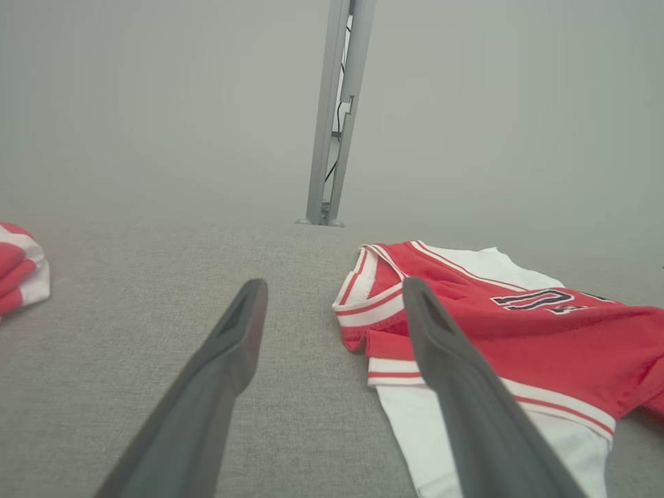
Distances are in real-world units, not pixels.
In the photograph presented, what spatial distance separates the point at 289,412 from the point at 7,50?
76.4 centimetres

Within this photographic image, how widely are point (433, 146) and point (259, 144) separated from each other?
35.4 cm

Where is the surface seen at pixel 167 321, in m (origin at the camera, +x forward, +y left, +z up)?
(0.245, 0.119, -0.052)

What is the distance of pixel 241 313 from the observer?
8.7 centimetres

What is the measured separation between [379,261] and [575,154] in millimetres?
648

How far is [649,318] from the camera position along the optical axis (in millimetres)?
235

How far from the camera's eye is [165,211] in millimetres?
723

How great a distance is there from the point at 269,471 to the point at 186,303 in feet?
0.477

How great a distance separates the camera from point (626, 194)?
0.773m

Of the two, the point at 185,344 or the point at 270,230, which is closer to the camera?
the point at 185,344

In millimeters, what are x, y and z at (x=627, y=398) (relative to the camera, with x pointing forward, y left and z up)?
(206, -194, -98)

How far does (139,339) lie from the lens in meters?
0.228

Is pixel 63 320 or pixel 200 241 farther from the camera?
pixel 200 241

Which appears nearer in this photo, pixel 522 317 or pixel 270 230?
pixel 522 317

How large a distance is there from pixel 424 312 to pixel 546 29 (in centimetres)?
76.6

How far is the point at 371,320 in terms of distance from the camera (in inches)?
9.47

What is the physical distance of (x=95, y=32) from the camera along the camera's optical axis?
561mm

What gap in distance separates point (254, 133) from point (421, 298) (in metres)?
0.637

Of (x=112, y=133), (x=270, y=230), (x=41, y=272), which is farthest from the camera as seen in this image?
(x=112, y=133)

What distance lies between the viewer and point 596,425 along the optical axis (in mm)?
189

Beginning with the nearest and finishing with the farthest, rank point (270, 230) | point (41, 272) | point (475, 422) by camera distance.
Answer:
point (475, 422) → point (41, 272) → point (270, 230)

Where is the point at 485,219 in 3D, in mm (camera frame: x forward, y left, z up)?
(795, -363, 70)

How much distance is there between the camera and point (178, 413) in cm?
6.3
